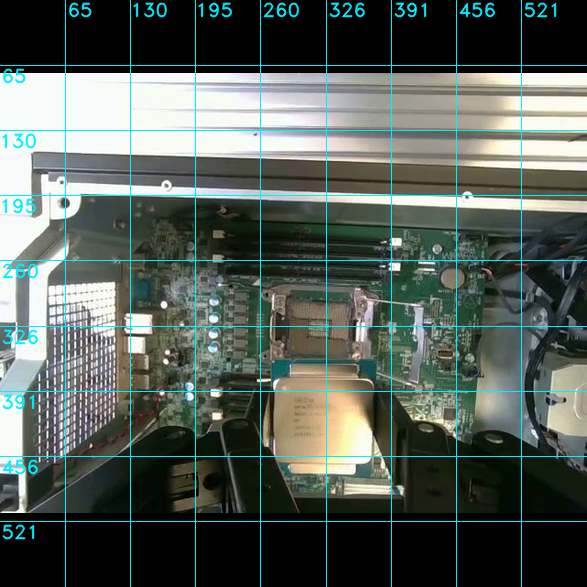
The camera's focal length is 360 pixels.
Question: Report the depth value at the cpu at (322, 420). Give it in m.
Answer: Roughly 0.140m.

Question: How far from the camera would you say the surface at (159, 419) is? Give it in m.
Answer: I'd say 0.333m.

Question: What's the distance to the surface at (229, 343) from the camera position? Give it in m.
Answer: It's roughly 0.325m from the lens.

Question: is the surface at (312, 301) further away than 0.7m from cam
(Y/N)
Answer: N

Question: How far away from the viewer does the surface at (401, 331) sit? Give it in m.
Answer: Its depth is about 0.322m.

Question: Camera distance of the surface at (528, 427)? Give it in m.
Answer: Approximately 0.325m.

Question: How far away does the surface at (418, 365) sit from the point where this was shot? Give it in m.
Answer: The camera is 0.323m from the surface at (418, 365).

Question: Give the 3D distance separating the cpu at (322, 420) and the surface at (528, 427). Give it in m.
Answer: It comes to 0.284m.

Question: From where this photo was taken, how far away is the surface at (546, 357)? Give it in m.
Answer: It's roughly 0.282m from the lens.

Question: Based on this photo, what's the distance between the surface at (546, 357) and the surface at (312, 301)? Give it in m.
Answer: It's about 0.192m.

